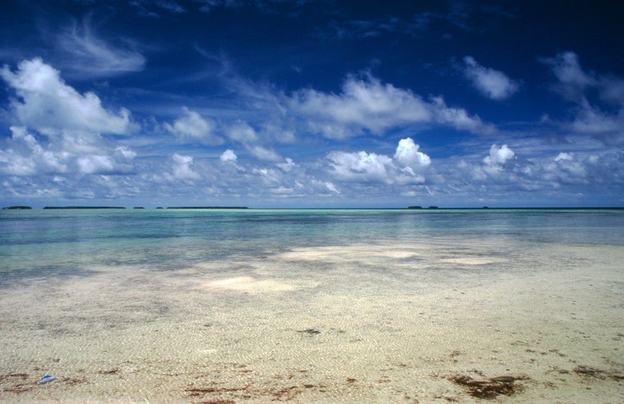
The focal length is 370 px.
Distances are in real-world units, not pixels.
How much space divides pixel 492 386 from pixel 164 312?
4664 mm

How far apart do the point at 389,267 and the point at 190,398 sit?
7894 mm

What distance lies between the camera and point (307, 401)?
320 cm

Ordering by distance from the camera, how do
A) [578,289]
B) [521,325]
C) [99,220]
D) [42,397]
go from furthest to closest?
[99,220] → [578,289] → [521,325] → [42,397]

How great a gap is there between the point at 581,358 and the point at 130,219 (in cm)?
6709

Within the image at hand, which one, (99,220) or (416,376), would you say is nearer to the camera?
(416,376)

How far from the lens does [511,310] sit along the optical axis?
19.1 feet

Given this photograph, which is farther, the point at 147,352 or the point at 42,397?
the point at 147,352

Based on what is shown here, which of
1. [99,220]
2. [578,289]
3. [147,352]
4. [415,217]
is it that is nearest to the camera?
[147,352]

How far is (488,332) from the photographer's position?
4.80m

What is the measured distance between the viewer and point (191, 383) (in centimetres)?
352

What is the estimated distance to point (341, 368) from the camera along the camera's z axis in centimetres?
382

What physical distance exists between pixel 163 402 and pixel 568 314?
5637 mm

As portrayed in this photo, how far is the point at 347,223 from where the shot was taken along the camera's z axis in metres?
42.1

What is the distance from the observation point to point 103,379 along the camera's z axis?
11.9ft

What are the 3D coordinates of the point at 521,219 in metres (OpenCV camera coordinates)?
(29.99, 2.53, 53.69)

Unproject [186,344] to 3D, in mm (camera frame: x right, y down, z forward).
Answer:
(-1499, 1707, 4492)

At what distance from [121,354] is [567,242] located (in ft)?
64.6

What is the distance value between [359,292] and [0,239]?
75.3 ft

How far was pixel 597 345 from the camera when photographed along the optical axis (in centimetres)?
438

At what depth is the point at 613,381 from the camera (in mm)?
3508

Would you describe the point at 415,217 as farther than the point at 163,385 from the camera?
Yes

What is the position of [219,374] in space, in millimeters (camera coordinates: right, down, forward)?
(-905, 1694, 3676)
